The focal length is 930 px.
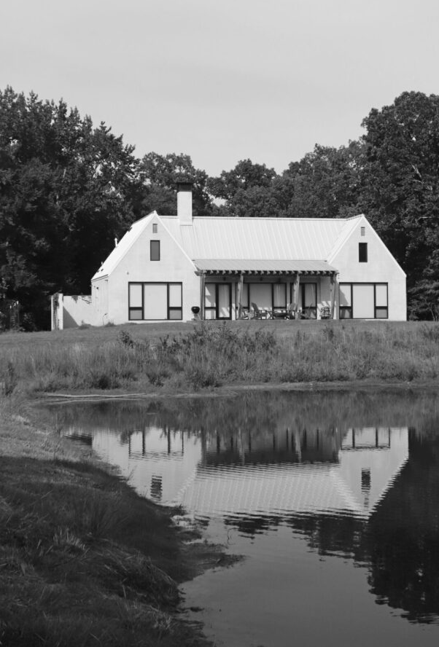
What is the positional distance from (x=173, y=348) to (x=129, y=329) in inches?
481

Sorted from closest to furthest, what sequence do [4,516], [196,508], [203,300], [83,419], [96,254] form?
[4,516] < [196,508] < [83,419] < [203,300] < [96,254]

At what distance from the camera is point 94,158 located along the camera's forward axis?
218ft

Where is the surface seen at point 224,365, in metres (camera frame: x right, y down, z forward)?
(0.17, 1.33, 29.66)

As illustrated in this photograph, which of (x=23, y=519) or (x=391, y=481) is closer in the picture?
(x=23, y=519)

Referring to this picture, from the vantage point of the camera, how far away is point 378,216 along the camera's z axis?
196 feet

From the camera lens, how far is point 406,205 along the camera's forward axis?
57.7m

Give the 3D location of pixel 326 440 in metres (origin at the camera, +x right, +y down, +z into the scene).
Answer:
(2.14, 2.35, 18.75)

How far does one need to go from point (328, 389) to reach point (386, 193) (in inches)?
1284

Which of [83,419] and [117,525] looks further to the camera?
[83,419]

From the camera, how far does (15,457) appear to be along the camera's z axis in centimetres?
1198

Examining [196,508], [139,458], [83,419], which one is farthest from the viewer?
[83,419]

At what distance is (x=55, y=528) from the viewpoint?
8.46m

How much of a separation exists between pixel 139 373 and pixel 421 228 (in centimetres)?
3384

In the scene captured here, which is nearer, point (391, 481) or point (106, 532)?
point (106, 532)

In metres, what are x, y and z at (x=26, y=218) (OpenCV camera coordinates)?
(-11.43, -6.20, 55.43)

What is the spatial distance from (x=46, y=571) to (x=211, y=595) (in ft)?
5.83

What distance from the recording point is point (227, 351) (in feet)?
99.6

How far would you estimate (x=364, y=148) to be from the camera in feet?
233

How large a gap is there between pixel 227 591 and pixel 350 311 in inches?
1778

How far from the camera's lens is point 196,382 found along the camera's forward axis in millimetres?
28421

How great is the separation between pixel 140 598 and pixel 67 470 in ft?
15.5

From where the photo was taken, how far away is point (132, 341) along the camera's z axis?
30846 millimetres
